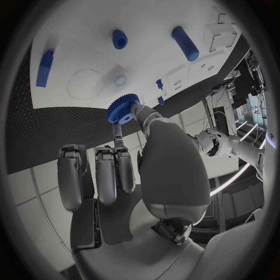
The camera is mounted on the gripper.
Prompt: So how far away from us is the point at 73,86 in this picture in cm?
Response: 8.8 centimetres

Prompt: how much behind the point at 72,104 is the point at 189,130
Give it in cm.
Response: 112.8 centimetres

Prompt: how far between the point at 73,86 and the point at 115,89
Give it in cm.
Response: 8.3 centimetres

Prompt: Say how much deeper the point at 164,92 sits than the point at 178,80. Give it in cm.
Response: 3.7 centimetres

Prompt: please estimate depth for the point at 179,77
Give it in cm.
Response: 17.3 centimetres

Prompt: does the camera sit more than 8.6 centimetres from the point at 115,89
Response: Yep

